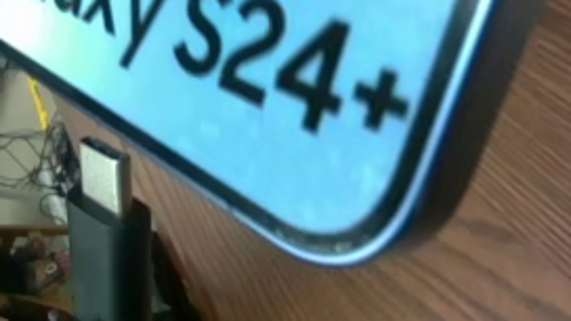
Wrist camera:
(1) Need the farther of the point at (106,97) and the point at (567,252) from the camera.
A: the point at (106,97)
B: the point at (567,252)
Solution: B: the point at (567,252)
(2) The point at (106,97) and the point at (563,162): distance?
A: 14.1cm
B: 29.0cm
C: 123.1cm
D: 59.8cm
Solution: B: 29.0cm
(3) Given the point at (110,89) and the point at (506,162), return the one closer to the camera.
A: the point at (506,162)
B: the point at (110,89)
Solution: B: the point at (110,89)
